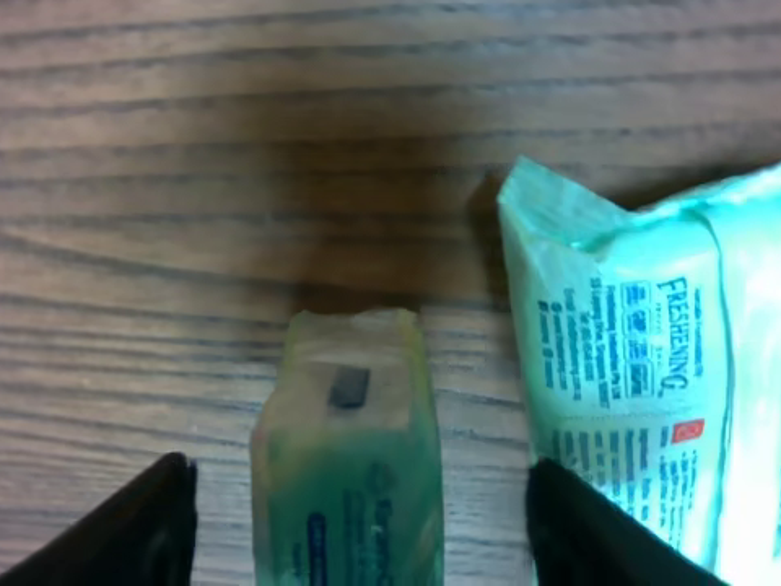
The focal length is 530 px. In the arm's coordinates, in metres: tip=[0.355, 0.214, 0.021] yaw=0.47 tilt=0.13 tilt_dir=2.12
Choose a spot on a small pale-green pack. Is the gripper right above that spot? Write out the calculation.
Small pale-green pack: at (347, 432)
Spot straight below the gripper: (376, 484)
Gap right in the picture ~ -0.003 m
Gap up in the picture ~ 0.022 m
Picture right, in the arm's axes = (cos(yaw), sin(yaw)) = (cos(0.47), sin(0.47)) = (0.892, 0.453)
Picture up, in the arm's axes = (-sin(yaw), cos(yaw)) = (-0.453, 0.892)
Move = gap right * picture right + gap up * picture up = -0.003 * (0.892, 0.453) + 0.022 * (-0.453, 0.892) = (-0.013, 0.018) m
Goal = tip + move = (0.355, 0.214) + (-0.013, 0.018) = (0.342, 0.232) m
Length of the move = sqrt((-0.013)**2 + 0.018**2) = 0.022 m
Lined up (within 0.02 m)? 0.022 >= 0.02, so no
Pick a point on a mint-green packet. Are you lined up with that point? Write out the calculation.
Mint-green packet: at (676, 358)
Spot straight below the gripper: (376, 484)
Gap right in the picture ~ 0.049 m
Gap up in the picture ~ 0.026 m
Picture right, in the arm's axes = (cos(yaw), sin(yaw)) = (cos(0.47), sin(0.47)) = (0.892, 0.453)
Picture up, in the arm's axes = (-sin(yaw), cos(yaw)) = (-0.453, 0.892)
Move = gap right * picture right + gap up * picture up = 0.049 * (0.892, 0.453) + 0.026 * (-0.453, 0.892) = (0.032, 0.045) m
Goal = tip + move = (0.355, 0.214) + (0.032, 0.045) = (0.387, 0.259) m
Length of the move = sqrt(0.032**2 + 0.045**2) = 0.055 m
Lined up (within 0.02 m)? 0.055 >= 0.02, so no
